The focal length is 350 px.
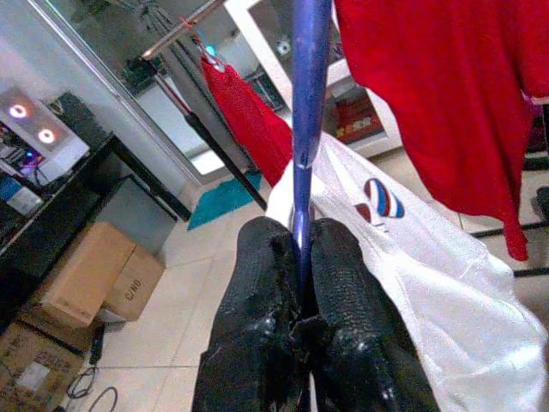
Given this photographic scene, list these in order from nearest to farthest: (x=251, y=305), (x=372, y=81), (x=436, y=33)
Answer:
(x=251, y=305) < (x=436, y=33) < (x=372, y=81)

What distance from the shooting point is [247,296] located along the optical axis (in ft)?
0.212

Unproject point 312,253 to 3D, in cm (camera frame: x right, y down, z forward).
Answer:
(0.9, 1.2, 7.8)

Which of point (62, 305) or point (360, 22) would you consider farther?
point (62, 305)

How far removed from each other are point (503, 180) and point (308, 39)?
709 millimetres

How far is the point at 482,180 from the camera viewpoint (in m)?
0.700

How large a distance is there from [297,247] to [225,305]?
2.2cm

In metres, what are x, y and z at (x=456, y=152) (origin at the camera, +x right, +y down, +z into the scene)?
(0.370, -0.100, 0.697)

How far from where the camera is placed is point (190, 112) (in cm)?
84.2

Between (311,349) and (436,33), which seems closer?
(311,349)

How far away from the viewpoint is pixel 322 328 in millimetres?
60

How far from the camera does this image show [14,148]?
5.373 ft

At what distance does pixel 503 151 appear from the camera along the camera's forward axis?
0.630m

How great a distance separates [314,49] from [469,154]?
72.0 cm

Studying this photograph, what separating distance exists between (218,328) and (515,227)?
0.804 metres

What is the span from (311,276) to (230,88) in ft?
2.336

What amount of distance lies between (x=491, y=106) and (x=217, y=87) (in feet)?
1.854

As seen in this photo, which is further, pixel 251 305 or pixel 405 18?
pixel 405 18

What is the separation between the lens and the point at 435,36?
55.1 cm

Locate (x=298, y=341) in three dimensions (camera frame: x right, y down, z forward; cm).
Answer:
(0.4, 2.5, 6.1)

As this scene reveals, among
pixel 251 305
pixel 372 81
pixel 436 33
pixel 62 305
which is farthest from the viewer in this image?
pixel 62 305

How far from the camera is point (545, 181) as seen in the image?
96.1 cm

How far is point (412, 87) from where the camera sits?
0.661m
